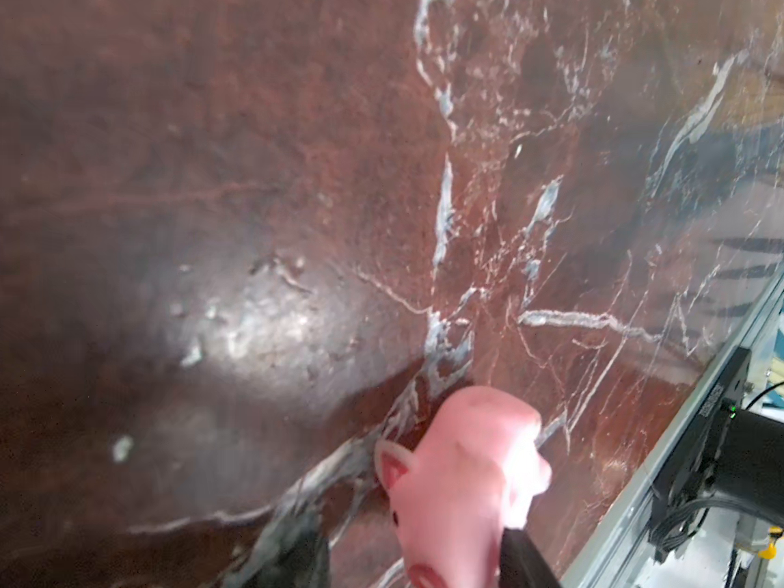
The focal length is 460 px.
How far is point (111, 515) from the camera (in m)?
0.067
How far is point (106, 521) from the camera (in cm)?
6.7
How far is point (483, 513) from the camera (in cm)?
8.9
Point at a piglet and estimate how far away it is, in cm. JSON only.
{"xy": [461, 486], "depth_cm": 9.1}
